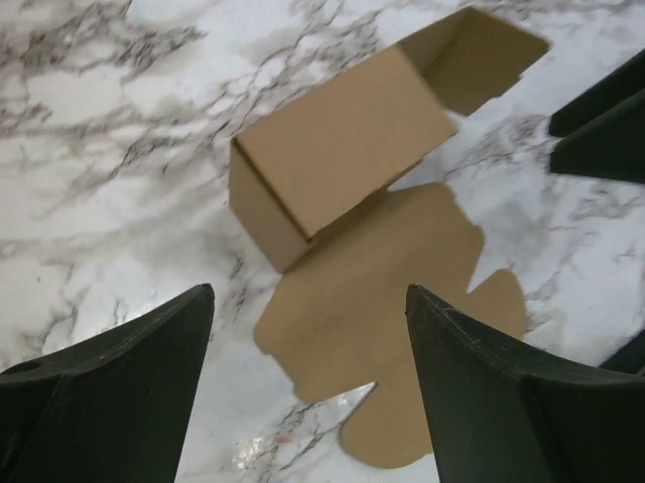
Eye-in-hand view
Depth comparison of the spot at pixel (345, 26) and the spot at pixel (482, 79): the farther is the spot at pixel (345, 26).
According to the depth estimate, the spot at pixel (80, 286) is 0.240 metres from the camera.
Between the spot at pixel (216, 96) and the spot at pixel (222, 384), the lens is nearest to the spot at pixel (222, 384).
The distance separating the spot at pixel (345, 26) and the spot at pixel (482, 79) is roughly 0.133 metres.
